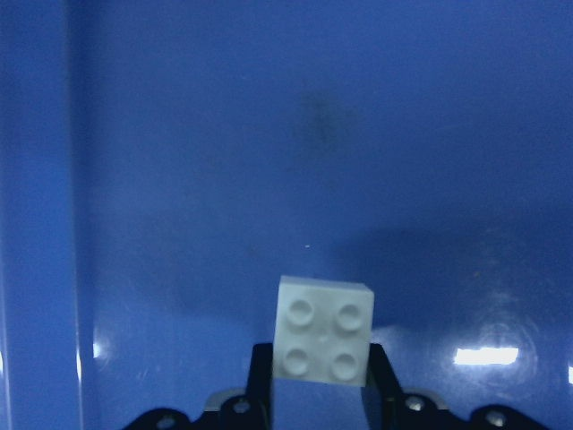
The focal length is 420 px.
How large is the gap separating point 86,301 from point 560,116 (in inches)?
8.58

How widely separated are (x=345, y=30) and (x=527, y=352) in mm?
154

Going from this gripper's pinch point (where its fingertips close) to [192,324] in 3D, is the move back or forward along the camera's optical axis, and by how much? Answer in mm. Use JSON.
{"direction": "forward", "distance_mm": 26}

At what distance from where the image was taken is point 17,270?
0.545ft

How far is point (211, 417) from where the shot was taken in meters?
0.111

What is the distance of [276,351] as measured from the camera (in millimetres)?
141

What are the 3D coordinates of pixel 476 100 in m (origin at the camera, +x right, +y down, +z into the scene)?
(0.076, -0.047, 0.169)

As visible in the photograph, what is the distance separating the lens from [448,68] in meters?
0.169

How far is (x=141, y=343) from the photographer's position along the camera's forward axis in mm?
189

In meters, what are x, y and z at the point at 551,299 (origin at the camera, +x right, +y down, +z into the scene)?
(0.108, 0.034, 0.170)

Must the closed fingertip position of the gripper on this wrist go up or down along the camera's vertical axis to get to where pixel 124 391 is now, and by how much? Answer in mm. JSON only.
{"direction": "down", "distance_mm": 23}

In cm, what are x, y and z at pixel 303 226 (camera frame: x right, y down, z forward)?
(0.7, 0.4, 17.9)

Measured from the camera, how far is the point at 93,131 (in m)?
0.186

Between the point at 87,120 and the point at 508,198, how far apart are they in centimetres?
18.4

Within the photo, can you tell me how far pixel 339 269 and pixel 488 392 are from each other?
8.1 centimetres

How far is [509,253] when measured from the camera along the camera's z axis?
0.171 m

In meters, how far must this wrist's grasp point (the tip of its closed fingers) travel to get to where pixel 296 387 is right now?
0.031

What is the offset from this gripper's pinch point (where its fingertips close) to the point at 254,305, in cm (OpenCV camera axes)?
(-2.7, -1.9, 2.3)

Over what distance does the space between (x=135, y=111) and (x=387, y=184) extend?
0.114 metres

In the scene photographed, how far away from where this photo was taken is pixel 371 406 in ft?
0.410

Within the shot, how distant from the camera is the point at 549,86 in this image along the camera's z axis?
0.543 feet

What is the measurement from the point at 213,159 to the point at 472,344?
0.135 metres
